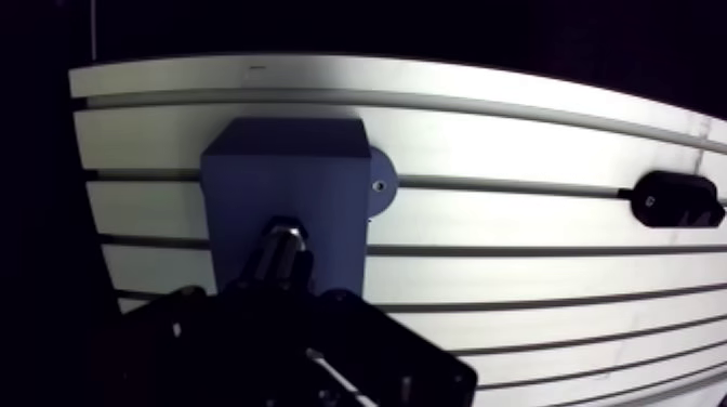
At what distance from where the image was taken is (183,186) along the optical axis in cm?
24.9

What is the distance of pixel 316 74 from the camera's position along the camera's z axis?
223mm

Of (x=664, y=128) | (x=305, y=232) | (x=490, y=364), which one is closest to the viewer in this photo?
(x=305, y=232)

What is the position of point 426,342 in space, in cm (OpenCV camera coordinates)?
(1.8, 3.4, 10.7)

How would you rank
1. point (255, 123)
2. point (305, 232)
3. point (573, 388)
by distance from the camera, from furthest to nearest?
point (573, 388) → point (255, 123) → point (305, 232)

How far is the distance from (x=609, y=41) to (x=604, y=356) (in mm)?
300

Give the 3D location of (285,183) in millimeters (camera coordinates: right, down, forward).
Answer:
(-32, -13, 177)

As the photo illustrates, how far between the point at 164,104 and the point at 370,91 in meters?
0.126

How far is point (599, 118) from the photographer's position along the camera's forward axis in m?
0.247

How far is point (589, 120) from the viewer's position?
0.247 metres

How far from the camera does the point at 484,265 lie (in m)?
0.286

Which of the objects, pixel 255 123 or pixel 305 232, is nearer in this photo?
pixel 305 232

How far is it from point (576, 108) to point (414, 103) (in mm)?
108

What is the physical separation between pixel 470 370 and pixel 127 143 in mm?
239

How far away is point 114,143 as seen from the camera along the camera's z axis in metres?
0.232

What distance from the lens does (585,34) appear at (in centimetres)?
21.6

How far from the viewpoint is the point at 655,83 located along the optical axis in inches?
9.03

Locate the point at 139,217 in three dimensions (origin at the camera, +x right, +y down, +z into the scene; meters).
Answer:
(-0.151, 0.002, 0.256)

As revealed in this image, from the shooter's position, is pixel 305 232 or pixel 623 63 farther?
pixel 623 63

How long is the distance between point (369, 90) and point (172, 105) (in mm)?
118

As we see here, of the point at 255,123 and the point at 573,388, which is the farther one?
the point at 573,388

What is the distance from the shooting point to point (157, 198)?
0.251 metres

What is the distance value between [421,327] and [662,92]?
0.258 metres
